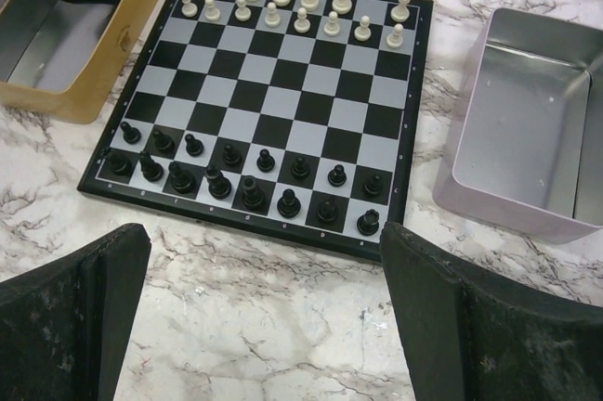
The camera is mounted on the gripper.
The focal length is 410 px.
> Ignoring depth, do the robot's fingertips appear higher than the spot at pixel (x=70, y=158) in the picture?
no
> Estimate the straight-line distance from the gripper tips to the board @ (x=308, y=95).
roughly 25.4 centimetres
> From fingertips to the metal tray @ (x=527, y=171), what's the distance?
roughly 30.9 centimetres
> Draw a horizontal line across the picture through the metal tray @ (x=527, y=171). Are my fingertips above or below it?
below
